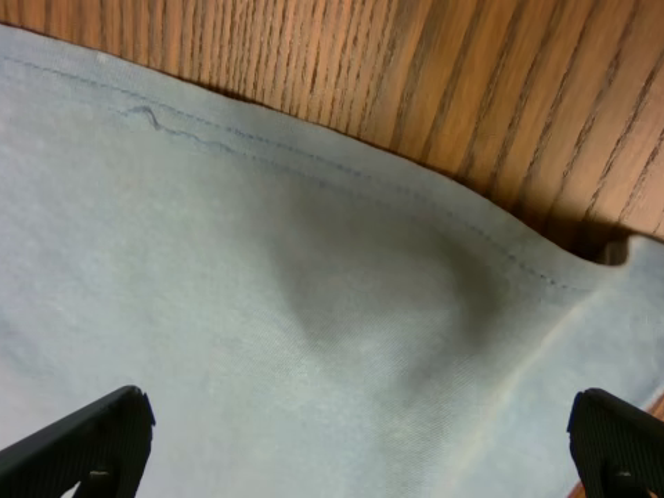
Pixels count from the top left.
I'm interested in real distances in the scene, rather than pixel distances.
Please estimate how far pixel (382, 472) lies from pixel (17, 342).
16.2 centimetres
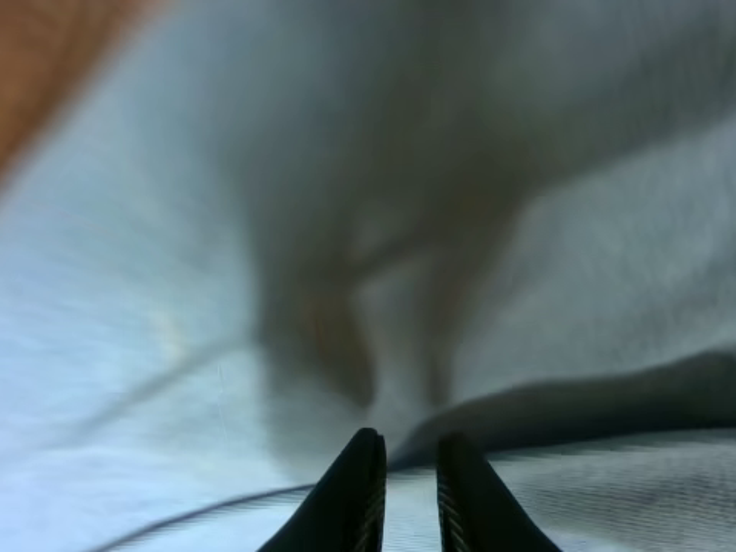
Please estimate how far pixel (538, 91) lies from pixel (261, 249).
5.5 centimetres
